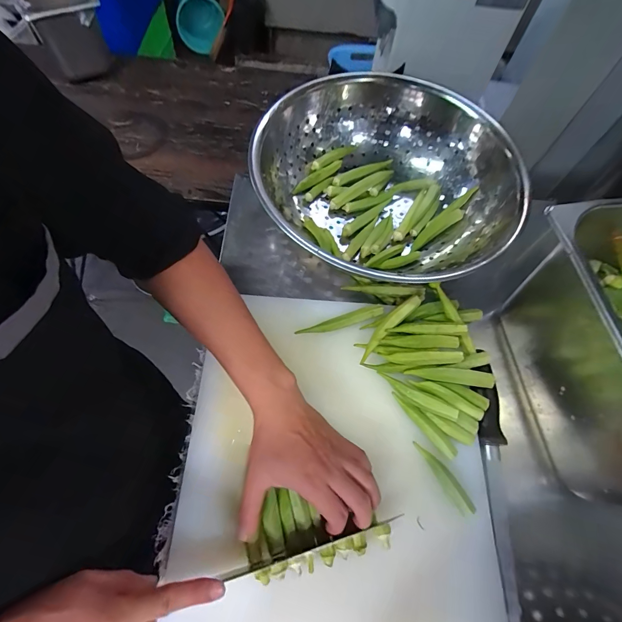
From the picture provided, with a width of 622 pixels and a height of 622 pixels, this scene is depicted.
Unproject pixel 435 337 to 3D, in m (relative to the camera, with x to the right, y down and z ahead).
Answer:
(0.162, 0.035, 0.448)

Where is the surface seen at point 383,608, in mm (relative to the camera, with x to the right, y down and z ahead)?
(82, 337, 389)

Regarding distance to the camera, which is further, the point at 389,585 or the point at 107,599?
the point at 389,585

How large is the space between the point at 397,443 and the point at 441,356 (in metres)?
0.121

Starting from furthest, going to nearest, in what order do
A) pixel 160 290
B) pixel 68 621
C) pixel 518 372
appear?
pixel 518 372, pixel 160 290, pixel 68 621

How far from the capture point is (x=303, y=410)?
1.188 feet

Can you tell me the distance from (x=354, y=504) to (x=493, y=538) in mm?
180

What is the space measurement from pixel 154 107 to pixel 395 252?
0.699 meters

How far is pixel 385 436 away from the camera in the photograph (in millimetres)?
419

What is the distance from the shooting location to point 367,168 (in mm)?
619

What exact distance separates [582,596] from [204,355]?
512 mm

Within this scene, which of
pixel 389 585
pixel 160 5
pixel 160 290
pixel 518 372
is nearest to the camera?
pixel 160 290

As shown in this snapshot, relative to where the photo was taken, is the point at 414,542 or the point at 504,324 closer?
the point at 414,542

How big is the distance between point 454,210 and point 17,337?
57.5 centimetres

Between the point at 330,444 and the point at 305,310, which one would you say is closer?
the point at 330,444

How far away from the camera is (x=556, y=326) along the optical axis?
1.570 ft

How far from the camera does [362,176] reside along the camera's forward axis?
60.5cm

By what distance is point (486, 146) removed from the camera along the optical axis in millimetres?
551

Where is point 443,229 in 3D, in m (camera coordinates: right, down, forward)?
(0.218, -0.134, 0.568)

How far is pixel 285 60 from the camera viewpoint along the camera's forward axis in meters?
2.221

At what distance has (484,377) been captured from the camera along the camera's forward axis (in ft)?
1.437

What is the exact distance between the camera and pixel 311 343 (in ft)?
1.499

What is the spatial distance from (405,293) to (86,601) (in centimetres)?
46.7
